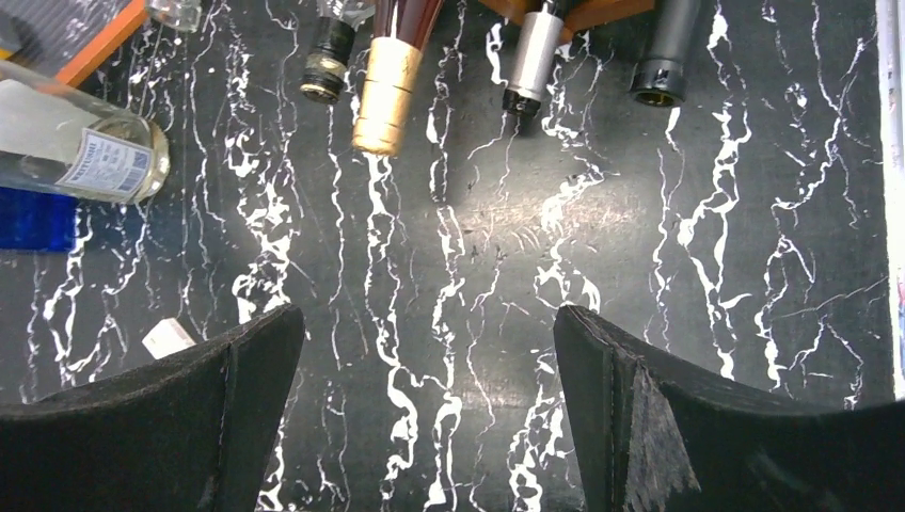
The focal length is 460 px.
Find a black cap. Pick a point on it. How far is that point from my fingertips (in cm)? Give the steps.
Where the fingertips would meet: pixel (428, 315), depth ≈ 14.9 cm
Black cap: pixel (520, 106), depth ≈ 33.3 cm
Ahead = object depth - fingertip depth = 33.3 - 14.9 = 18.4 cm
Right of the fingertips ≈ 5.6 cm
Down from the fingertips ≈ -12.9 cm
Distance = √(ahead² + right² + down²) = √(18.4² + 5.6² + (-12.9)²) = 23.2 cm
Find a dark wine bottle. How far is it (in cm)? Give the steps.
Position in the image: (541, 27)
Edge pixels: (517, 49), (552, 60)
Size in the image = √((552 - 517)² + (60 - 49)²) = 37 px
Actual size ≈ 2.7 cm
Depth = focal length × actual size / size in the image = 460 × 2.7 / 37 = 33.6 cm
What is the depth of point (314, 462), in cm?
41.3
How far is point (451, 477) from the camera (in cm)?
39.2
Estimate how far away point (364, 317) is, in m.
0.408
